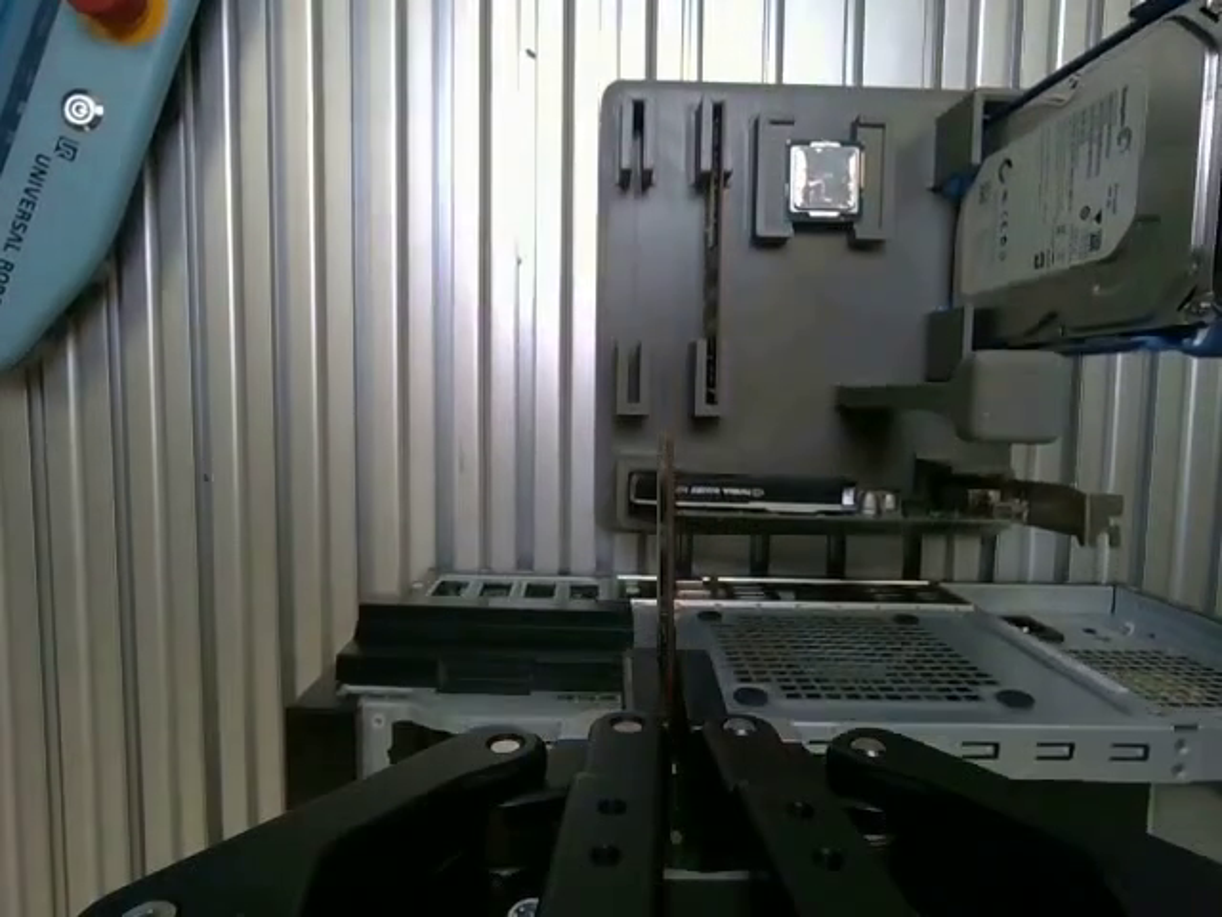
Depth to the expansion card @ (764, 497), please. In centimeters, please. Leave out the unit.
29.6
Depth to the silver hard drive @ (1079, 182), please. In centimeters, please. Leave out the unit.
26.9
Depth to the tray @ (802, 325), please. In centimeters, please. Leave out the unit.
36.2
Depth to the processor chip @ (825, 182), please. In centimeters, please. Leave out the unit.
34.6
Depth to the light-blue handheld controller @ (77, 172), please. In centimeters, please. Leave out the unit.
32.2
